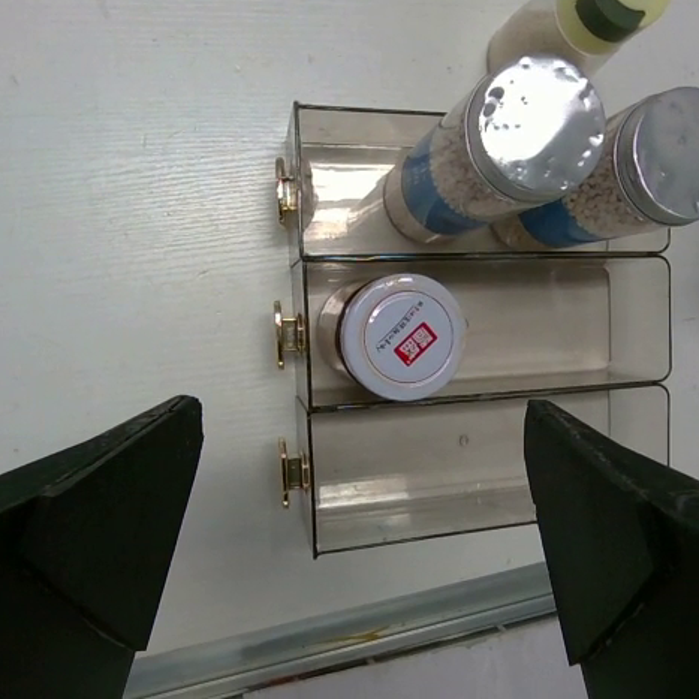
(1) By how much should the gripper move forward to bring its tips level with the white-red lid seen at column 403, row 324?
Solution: 4.1in
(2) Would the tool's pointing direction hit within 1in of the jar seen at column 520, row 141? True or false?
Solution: false
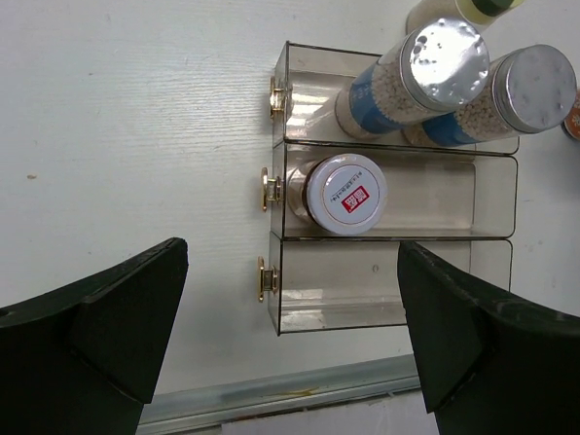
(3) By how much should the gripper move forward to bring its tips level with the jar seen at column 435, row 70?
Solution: 5.2in
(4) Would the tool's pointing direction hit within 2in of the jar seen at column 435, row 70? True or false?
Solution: false
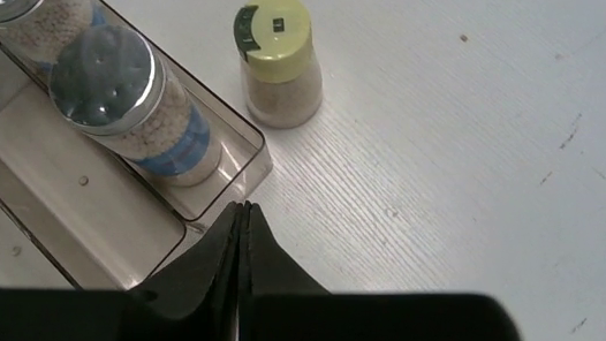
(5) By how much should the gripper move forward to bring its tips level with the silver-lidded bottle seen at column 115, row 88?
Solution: 3.4in
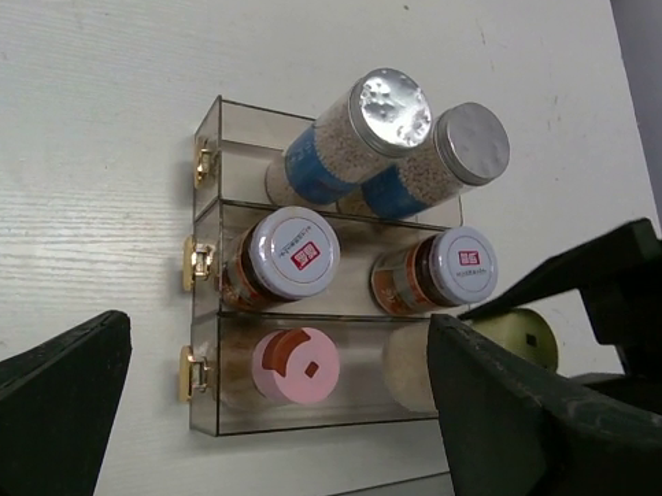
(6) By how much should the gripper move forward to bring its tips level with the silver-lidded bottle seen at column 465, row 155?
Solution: 8.1in
